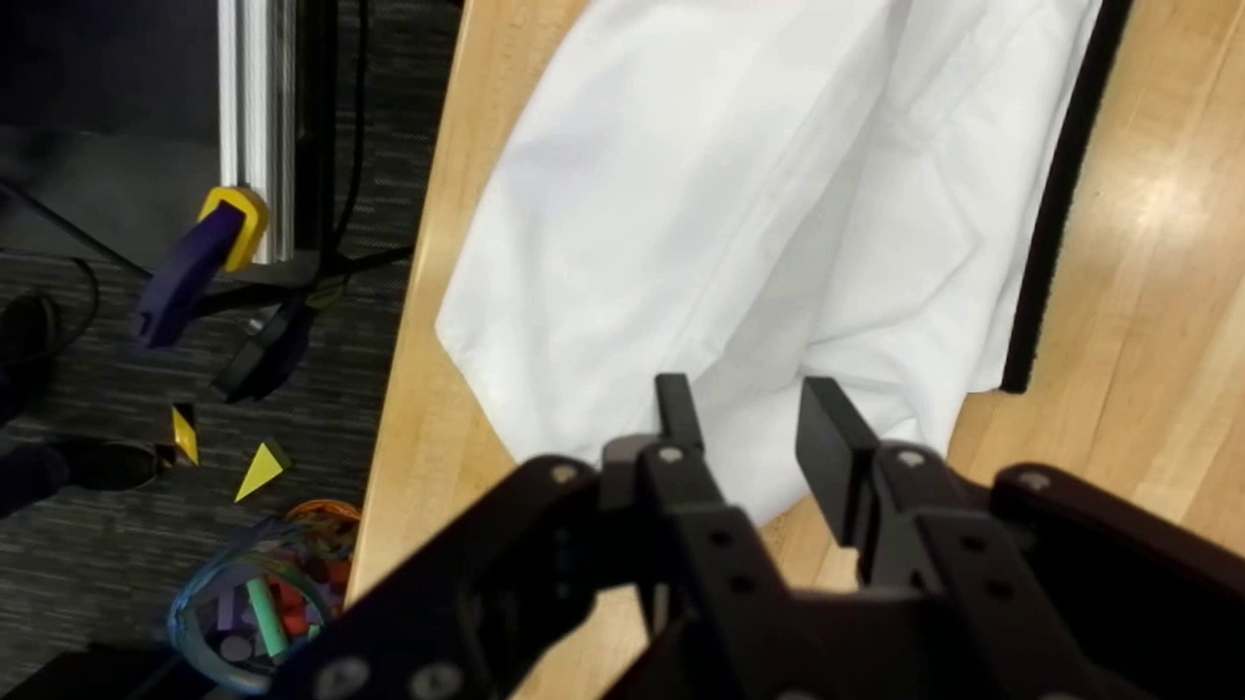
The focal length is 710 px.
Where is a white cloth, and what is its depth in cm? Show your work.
Location: (706, 210)
Edges: (505, 148), (1018, 286)
Size in pixels = √((1018 − 505)² + (286 − 148)²) = 531 px
Actual size ≈ 25.8 cm
Distance from the camera = focal length × actual size ÷ size in pixels = 710 × 25.8 ÷ 531 = 34.5 cm
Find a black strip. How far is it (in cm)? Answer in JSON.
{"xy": [1078, 134], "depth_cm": 31.4}
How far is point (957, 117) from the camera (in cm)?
31.5
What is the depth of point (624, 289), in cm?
36.6
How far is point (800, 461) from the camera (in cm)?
17.2
